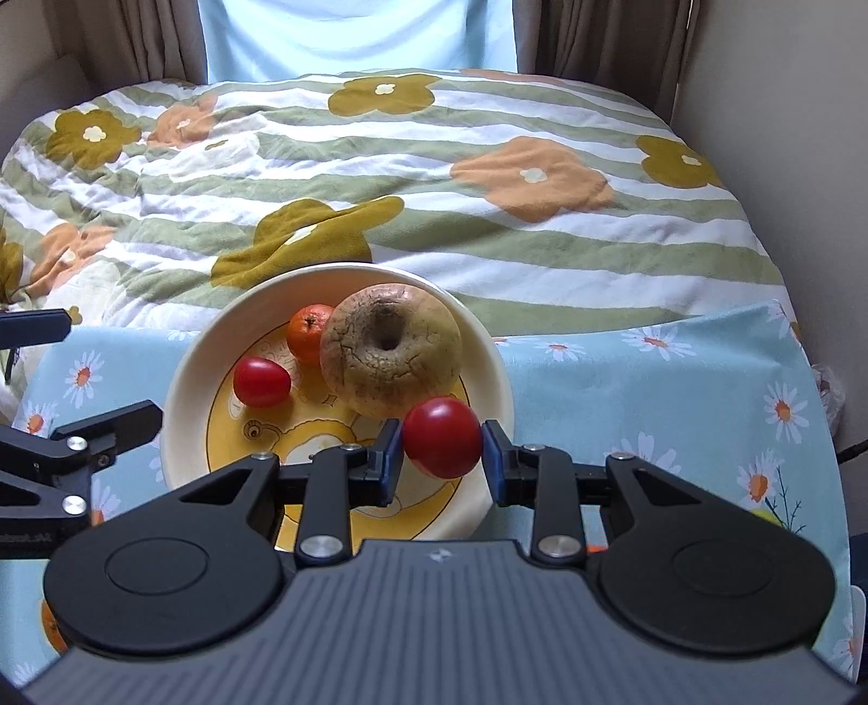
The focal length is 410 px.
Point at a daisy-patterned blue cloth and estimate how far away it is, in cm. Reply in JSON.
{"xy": [651, 391], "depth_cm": 24.3}
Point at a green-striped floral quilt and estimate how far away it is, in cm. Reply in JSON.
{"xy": [434, 179], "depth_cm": 66.8}
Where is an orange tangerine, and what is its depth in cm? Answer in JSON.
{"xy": [308, 332], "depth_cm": 22.8}
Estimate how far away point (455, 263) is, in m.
0.549
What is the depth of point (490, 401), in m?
0.210
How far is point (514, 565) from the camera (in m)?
0.053
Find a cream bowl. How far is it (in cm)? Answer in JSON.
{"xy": [179, 391], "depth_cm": 20.6}
